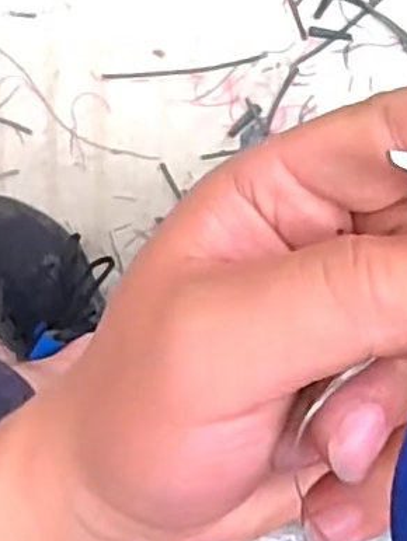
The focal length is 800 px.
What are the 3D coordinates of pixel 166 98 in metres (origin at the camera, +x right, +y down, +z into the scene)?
(-0.034, -0.159, 0.722)

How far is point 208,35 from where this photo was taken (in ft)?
2.323

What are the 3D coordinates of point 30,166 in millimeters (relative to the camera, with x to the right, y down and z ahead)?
(-161, -97, 733)

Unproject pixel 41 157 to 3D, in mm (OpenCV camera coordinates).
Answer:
(-151, -105, 732)

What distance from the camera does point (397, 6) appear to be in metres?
0.688

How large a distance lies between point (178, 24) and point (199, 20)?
0.020 meters

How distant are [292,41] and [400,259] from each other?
0.596m

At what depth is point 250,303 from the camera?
144mm

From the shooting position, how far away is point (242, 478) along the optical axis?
0.158 metres

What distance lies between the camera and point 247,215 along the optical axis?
0.167m

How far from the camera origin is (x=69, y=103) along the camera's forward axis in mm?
724

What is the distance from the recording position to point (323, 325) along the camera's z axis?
5.59 inches

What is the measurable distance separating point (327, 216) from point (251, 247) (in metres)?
0.017

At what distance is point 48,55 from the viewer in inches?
28.24

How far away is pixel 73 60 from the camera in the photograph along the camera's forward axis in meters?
0.716
